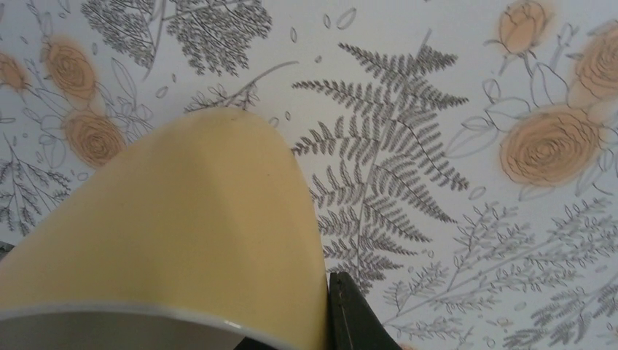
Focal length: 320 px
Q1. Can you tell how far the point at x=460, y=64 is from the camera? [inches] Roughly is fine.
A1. Maybe 5 in.

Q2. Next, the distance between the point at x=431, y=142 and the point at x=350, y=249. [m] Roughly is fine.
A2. Straight line: 0.08 m.

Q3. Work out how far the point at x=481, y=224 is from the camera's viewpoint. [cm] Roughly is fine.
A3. It's 17 cm away.

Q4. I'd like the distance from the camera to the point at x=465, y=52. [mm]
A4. The depth is 130 mm.

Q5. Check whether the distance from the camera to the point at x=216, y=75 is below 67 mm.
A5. Nope.

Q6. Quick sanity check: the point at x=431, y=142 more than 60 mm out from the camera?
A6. Yep.

